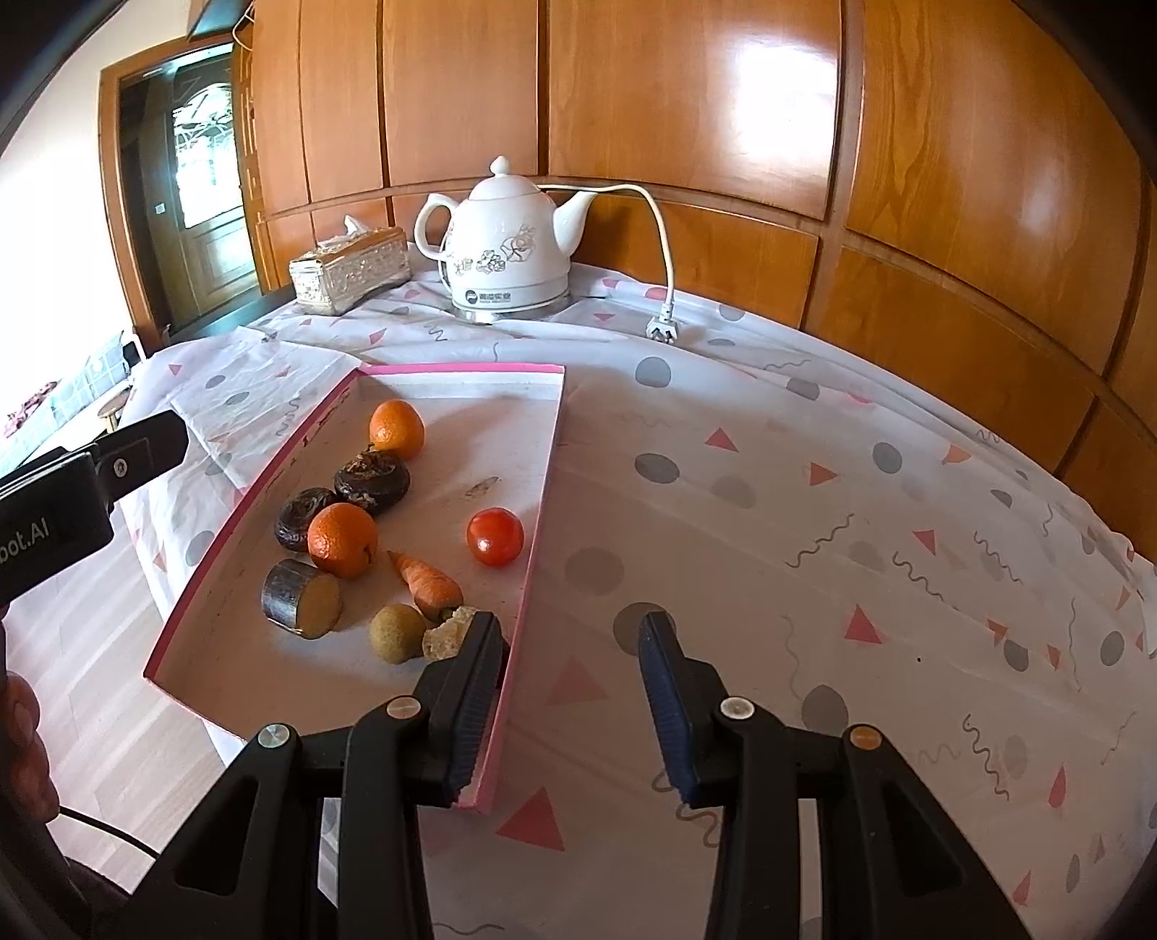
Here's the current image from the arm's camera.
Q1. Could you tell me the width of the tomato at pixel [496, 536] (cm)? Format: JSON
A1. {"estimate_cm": 2.9}

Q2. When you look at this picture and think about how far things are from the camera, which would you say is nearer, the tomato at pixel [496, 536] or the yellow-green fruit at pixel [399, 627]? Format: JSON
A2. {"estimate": "yellow-green fruit"}

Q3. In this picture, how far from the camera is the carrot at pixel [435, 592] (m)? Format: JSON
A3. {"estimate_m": 0.194}

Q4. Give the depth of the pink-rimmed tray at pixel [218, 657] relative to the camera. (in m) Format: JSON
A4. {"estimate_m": 0.176}

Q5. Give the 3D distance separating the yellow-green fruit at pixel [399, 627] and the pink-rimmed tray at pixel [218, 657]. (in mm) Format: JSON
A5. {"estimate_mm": 122}

